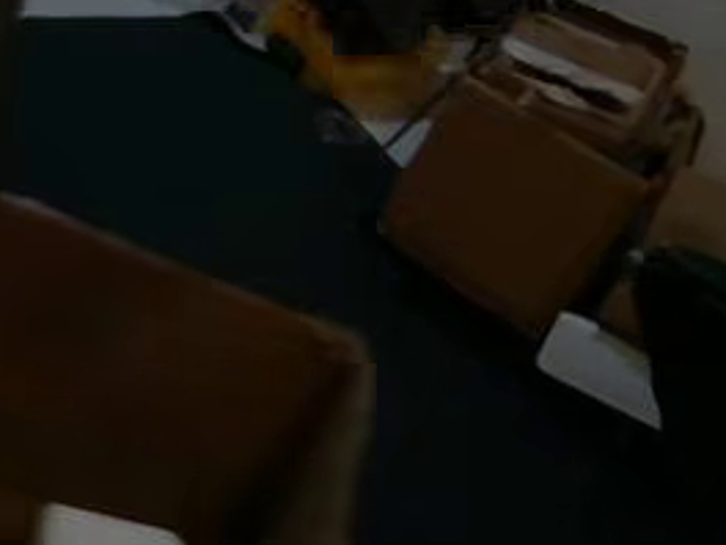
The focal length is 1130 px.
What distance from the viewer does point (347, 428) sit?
0.439 m

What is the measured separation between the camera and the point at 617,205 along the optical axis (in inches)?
43.90

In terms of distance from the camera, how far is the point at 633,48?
3.933 ft

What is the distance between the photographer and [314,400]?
0.484 m

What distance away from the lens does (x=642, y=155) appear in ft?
3.832

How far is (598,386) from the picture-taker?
113.2cm
